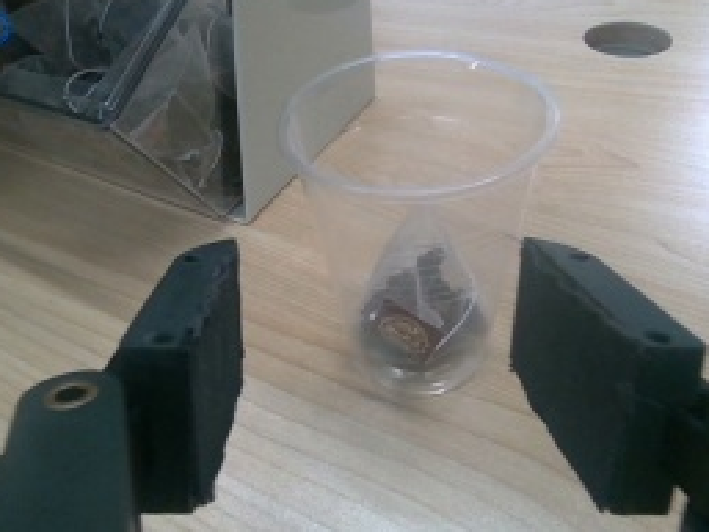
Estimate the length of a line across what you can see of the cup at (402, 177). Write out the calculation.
Physical span ~ 9.9 cm
Edges: (350, 347), (442, 53)
Span in pixels = sqrt((442 - 350)**2 + (347 - 53)**2) = 308 px
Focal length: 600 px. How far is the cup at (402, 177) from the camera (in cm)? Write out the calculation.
Depth = focal length * physical span / span in pixels = 600 * 9.9 / 308 = 19.3 cm
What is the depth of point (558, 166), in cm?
28.2
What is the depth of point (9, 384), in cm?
22.3
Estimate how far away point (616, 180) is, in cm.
27.1
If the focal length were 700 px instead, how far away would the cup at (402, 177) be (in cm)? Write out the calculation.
Depth = focal length * physical span / span in pixels = 700 * 9.9 / 308 = 22.5 cm
